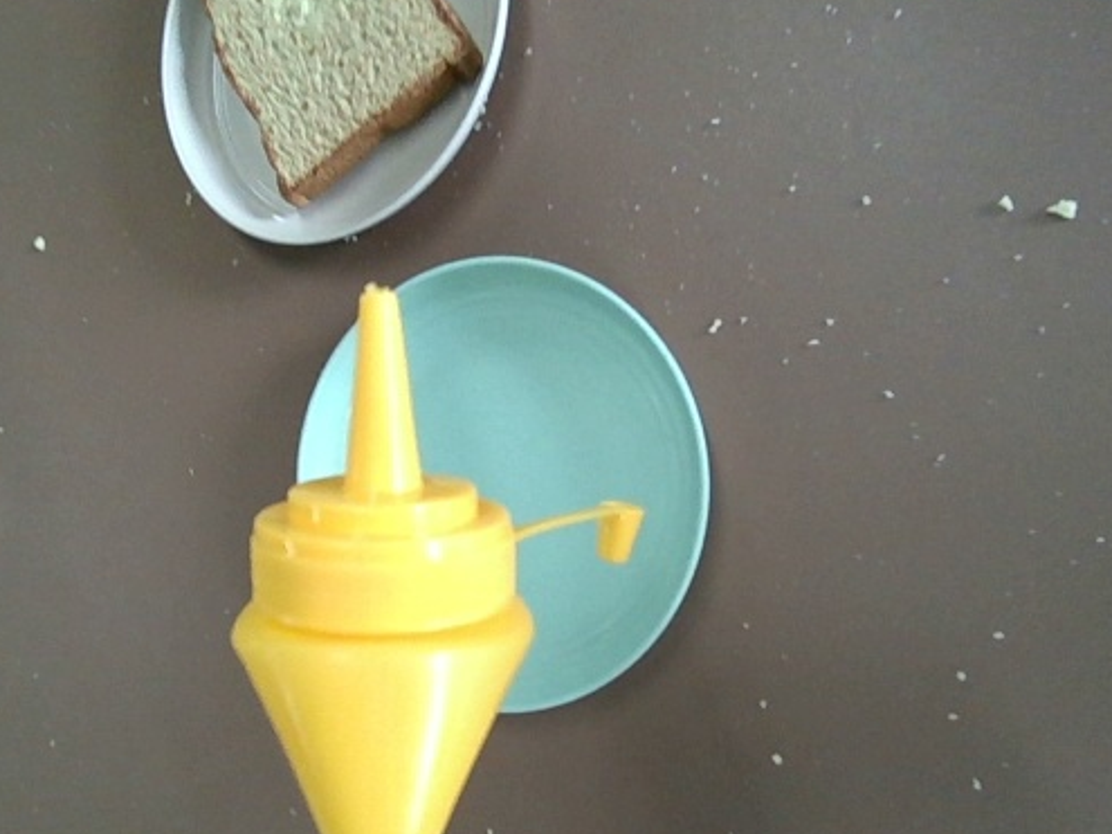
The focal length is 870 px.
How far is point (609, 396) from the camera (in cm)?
37.1
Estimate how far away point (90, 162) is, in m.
0.517
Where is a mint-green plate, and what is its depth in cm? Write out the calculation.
Pixel: (549, 392)
Edges: (499, 256), (634, 661)
Size in pixels = sqrt((634 - 499)^2 + (661 - 256)^2) = 427 px
Physical size: about 17.8 cm
Depth = focal length * physical size / size in pixels = 870 * 17.8 / 427 = 36.3 cm
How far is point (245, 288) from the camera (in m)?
0.469
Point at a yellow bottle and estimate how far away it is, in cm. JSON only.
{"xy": [385, 628], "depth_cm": 11.2}
